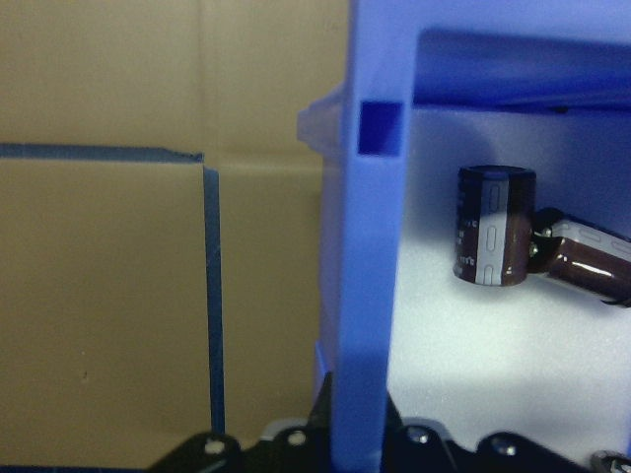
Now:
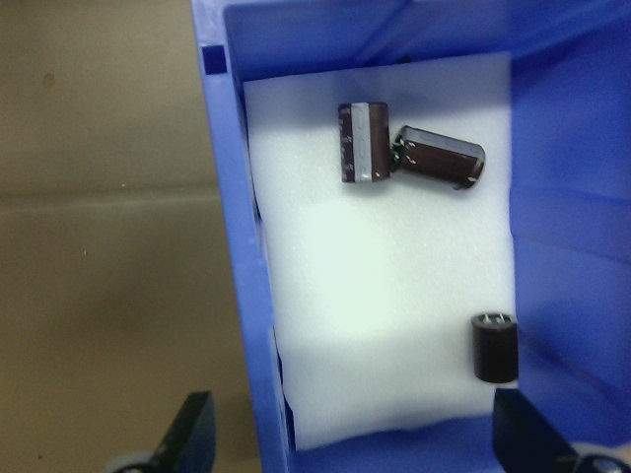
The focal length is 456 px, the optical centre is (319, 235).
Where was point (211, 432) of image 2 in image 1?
on the gripper
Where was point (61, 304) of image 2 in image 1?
out of view
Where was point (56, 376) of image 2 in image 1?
out of view
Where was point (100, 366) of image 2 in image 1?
out of view
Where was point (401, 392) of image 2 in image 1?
out of view
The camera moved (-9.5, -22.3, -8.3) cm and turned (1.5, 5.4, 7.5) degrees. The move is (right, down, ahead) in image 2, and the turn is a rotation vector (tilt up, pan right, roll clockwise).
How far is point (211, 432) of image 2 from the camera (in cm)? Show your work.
Match in image 1: it moves with the camera, so can't triangulate
Depth ≈ 14.3 cm
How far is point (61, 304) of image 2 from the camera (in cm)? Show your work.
Match in image 1: out of view, so can't triangulate
Depth ≈ 32.8 cm
